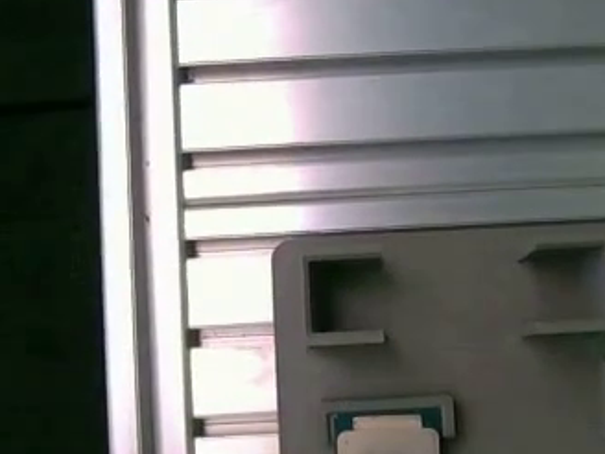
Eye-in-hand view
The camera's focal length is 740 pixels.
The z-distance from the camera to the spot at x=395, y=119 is 337 mm.
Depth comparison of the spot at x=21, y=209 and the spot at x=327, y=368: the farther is the spot at x=21, y=209.
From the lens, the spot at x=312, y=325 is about 286 mm away.
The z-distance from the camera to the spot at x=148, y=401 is 330 mm.
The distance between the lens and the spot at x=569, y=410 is 304 mm.
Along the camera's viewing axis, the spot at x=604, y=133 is 328 mm out.
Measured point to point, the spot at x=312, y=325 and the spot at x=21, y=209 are 1063 mm apart.
